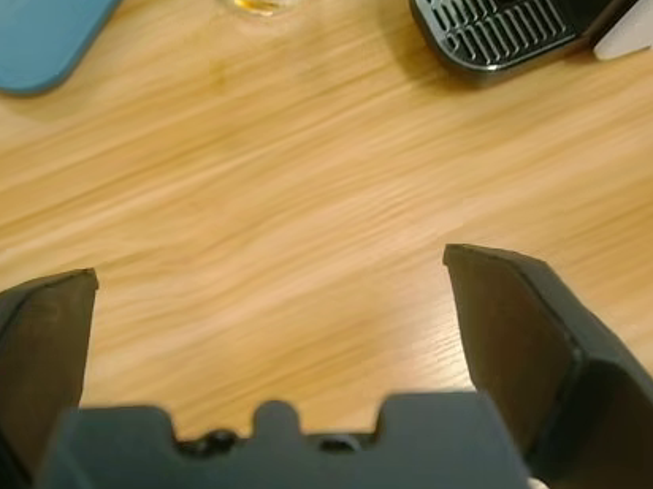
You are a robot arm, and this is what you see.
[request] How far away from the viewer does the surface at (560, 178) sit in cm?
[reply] 30.9 centimeters.
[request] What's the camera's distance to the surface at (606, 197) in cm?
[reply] 30.8 centimeters.
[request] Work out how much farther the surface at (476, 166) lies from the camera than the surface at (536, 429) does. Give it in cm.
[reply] 22.1 centimeters.
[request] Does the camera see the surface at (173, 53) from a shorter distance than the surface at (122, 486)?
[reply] Nope.
